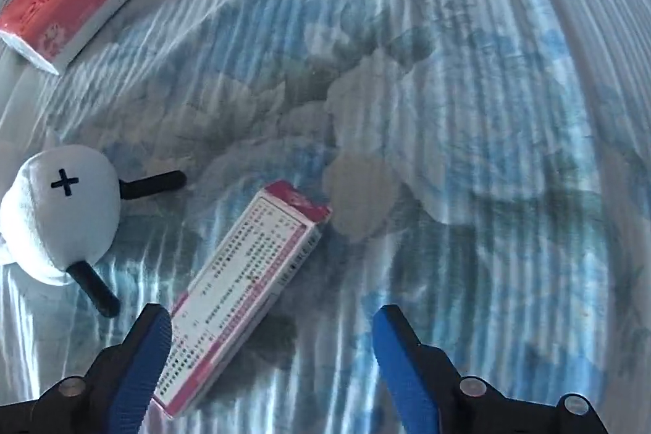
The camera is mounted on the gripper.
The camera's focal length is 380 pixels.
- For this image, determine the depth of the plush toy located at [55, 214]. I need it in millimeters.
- About 132 mm.
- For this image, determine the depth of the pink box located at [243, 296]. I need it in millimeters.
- About 142 mm.
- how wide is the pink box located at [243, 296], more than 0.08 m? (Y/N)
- N.
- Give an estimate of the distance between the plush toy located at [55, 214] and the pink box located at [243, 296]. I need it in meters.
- About 0.081 m.
